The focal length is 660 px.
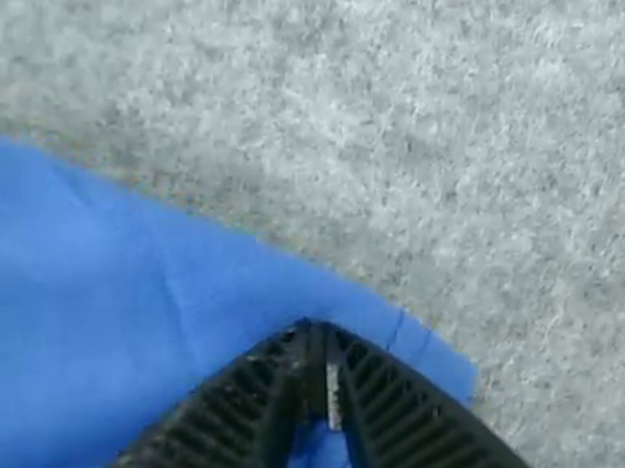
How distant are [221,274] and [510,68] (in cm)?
7.4

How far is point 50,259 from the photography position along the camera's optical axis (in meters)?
0.125

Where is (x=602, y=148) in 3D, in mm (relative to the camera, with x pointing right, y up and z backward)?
(64, 19, -143)

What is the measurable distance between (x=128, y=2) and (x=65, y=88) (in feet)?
0.069

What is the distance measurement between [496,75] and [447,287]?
4.6cm

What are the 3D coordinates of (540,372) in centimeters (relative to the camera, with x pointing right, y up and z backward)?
(5.1, -3.1, -14.5)

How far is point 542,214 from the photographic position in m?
0.142

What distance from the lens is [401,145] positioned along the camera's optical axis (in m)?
0.138

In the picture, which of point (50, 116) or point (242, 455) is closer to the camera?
point (242, 455)

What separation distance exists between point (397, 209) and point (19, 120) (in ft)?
0.251

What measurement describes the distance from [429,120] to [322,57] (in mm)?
26

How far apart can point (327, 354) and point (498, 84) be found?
68mm

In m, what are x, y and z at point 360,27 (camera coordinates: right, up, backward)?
(0.010, 0.042, -0.137)

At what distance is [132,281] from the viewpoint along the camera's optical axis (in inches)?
5.00

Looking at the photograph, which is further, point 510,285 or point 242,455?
point 510,285

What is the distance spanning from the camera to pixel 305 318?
0.431 feet

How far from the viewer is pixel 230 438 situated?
100mm

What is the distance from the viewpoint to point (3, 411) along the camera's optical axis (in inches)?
4.96

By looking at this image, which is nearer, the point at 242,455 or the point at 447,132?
the point at 242,455

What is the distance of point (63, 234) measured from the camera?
0.125 metres

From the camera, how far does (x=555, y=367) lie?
145 millimetres
